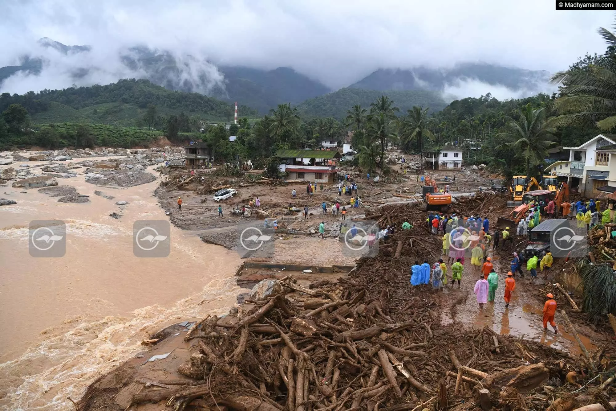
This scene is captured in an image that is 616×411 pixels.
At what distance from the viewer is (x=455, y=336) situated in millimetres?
9672

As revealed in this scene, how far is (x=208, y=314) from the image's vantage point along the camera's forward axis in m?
12.8

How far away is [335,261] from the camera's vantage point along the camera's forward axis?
1816 centimetres

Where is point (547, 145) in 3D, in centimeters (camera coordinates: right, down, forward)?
(1952, -492, 3073)

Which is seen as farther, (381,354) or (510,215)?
(510,215)

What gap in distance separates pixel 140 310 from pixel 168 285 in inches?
99.6

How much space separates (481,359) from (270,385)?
188 inches

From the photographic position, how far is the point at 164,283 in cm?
1650

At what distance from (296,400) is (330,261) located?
10.7 meters

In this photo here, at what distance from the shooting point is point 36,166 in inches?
2140

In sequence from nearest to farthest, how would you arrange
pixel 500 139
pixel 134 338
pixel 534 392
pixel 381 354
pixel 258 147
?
pixel 534 392
pixel 381 354
pixel 134 338
pixel 500 139
pixel 258 147

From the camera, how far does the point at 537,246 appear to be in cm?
1506

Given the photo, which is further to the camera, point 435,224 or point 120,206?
point 120,206

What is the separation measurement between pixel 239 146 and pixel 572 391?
59702 mm

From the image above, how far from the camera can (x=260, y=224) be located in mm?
25969

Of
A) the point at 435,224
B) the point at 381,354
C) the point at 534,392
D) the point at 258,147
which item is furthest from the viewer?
the point at 258,147

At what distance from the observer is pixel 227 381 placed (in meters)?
7.63

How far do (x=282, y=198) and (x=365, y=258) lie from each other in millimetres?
19562

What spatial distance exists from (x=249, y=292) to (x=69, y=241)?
1326cm

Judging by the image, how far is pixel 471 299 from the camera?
1267 cm

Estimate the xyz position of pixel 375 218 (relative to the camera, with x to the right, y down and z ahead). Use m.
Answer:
(4.59, 0.87, 25.47)

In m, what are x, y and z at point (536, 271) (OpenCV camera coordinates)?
(8.65, 2.51, 14.28)

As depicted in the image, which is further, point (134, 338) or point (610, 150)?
point (610, 150)
